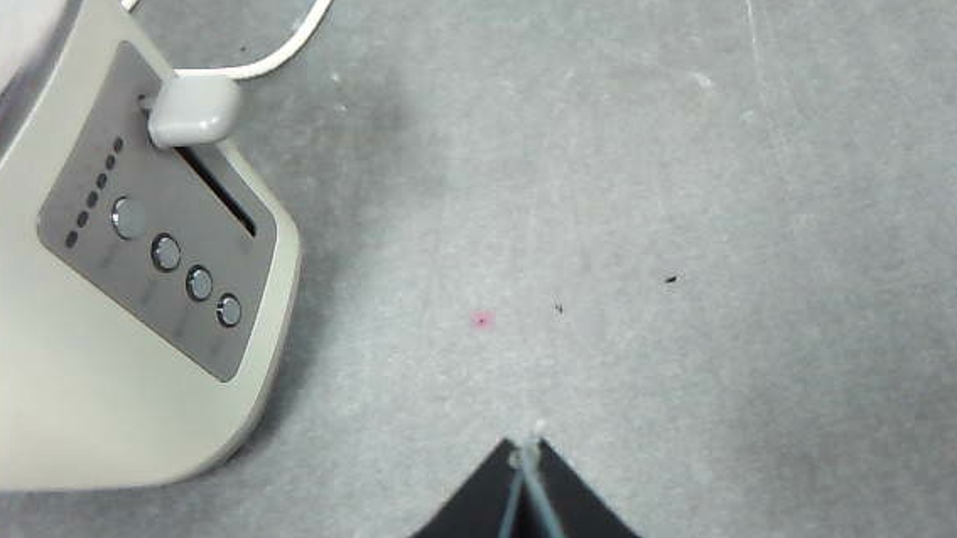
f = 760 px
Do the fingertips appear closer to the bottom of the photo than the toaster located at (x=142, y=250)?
Yes.
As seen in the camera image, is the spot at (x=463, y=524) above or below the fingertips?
Below.
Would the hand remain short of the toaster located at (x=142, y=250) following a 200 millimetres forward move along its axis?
No.
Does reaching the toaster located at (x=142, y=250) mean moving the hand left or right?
Left.
